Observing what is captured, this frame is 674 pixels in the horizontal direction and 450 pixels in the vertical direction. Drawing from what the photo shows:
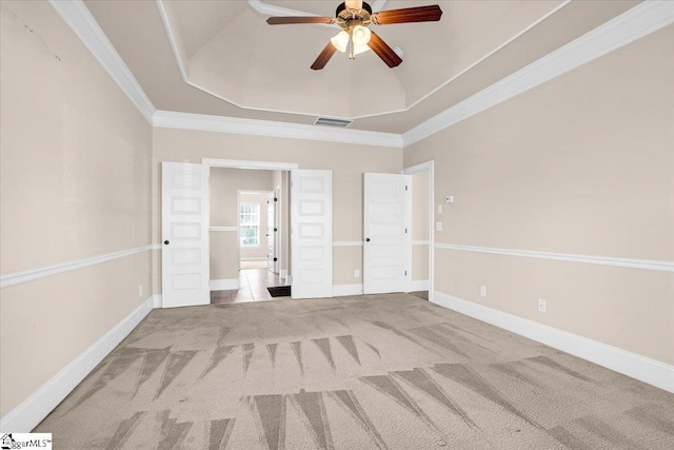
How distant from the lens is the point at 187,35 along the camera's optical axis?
3.43 metres

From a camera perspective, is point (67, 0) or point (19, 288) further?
point (67, 0)

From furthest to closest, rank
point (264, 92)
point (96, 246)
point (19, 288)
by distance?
1. point (264, 92)
2. point (96, 246)
3. point (19, 288)

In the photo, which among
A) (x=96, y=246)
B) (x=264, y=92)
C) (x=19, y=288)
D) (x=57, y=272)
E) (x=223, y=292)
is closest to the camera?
(x=19, y=288)

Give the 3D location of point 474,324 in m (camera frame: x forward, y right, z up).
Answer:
(3.97, 1.67, -1.20)

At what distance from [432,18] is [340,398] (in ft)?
9.23

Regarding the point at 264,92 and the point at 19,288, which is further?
the point at 264,92

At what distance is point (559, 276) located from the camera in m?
3.19

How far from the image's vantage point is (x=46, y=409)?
2.07 m

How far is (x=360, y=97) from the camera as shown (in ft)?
16.2

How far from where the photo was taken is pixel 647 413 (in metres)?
2.10

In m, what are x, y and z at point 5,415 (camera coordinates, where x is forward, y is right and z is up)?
(1.72, -1.75, -1.01)

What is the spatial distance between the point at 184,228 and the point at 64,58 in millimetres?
2838

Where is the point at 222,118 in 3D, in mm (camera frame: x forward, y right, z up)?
(5047, -1765, 1643)

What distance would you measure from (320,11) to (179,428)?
408cm

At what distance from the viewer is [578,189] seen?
9.92ft

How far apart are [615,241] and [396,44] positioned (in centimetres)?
317

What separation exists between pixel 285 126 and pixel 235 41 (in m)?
1.57

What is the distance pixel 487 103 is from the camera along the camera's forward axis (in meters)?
4.02

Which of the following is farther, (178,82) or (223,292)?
(223,292)

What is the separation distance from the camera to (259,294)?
19.3 ft

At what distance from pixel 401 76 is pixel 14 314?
4.58 meters

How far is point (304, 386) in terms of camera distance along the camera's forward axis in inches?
96.3
